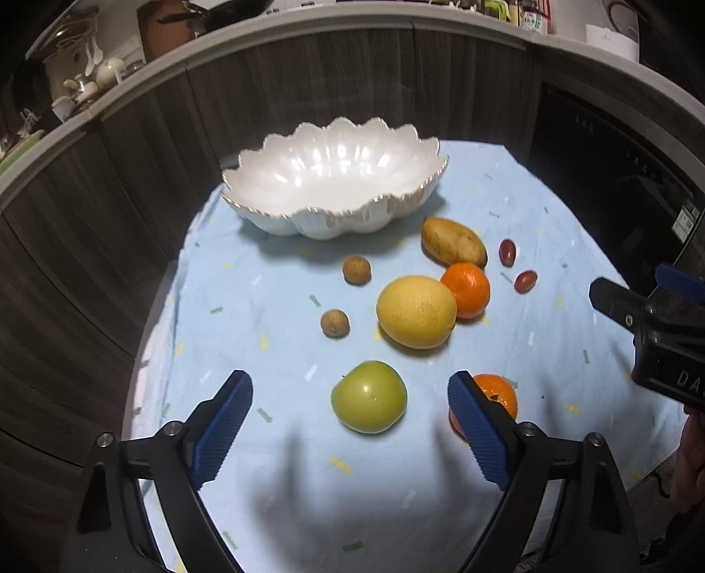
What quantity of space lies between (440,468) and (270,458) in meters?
0.118

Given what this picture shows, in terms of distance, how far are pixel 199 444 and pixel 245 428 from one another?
134mm

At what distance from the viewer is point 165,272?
89.7cm

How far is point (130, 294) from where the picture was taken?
0.680 meters

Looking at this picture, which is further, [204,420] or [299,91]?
[299,91]

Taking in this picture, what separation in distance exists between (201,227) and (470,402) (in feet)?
1.237

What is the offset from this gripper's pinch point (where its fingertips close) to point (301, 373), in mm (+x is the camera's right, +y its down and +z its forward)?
(-37, 22, 74)

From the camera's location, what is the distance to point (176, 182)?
2.206ft

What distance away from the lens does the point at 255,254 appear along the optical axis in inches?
11.44

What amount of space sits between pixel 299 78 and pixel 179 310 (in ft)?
2.045

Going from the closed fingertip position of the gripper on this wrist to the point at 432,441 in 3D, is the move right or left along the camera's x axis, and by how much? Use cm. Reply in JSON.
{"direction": "right", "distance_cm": 5.8}

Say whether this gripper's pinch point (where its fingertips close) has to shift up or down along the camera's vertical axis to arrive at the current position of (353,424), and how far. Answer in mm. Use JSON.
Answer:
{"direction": "down", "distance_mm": 40}

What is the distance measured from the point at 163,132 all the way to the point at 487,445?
2.979 ft

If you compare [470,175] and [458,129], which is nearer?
[470,175]

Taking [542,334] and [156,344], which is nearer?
[542,334]

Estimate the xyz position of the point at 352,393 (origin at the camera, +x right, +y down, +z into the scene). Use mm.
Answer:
(2, 53, 149)

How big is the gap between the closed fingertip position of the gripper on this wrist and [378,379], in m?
0.030

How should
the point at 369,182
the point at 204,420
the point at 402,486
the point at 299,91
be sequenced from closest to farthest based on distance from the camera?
1. the point at 204,420
2. the point at 402,486
3. the point at 369,182
4. the point at 299,91

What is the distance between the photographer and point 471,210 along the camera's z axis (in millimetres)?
310

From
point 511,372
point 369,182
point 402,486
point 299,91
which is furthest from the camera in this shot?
point 299,91

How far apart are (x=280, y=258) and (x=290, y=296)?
5.5 centimetres

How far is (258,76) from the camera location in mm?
476

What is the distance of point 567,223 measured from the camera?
272 mm

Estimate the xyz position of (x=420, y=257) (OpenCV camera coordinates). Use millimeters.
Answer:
(73, -44, 268)

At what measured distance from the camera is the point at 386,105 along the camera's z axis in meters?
0.585

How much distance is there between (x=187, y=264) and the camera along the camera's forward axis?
28.7 cm

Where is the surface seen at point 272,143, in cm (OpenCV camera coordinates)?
(-12.1, -24.8, 36.3)
